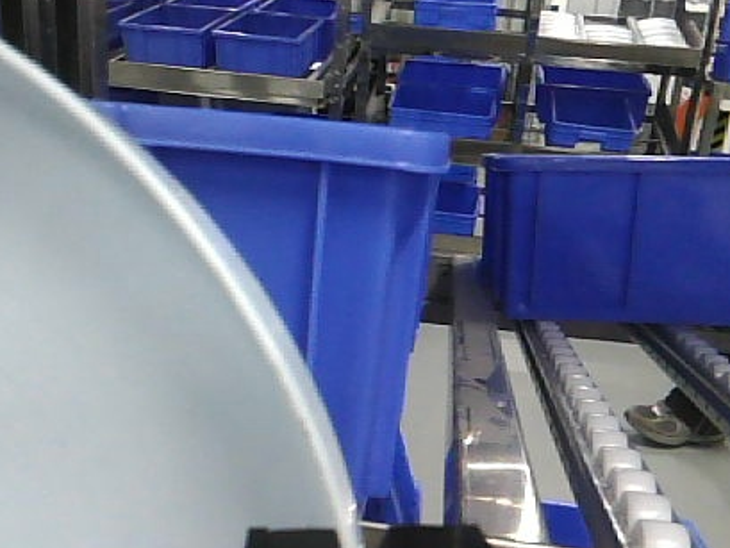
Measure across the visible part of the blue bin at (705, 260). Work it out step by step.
Real size ≈ 17.7 cm
Endpoints: (703, 323), (709, 159)
Apparent size = sqrt((709 - 703)^2 + (323 - 159)^2) = 164 px
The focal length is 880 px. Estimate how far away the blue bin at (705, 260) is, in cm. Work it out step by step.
Distance from the camera = focal length * real size / apparent size = 880 * 17.7 / 164 = 95.0 cm
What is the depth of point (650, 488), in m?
0.481
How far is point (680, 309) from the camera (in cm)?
94.4
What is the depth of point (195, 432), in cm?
14.7
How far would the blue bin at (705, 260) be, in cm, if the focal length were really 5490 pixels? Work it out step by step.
Distance from the camera = focal length * real size / apparent size = 5490 * 17.7 / 164 = 592.5 cm
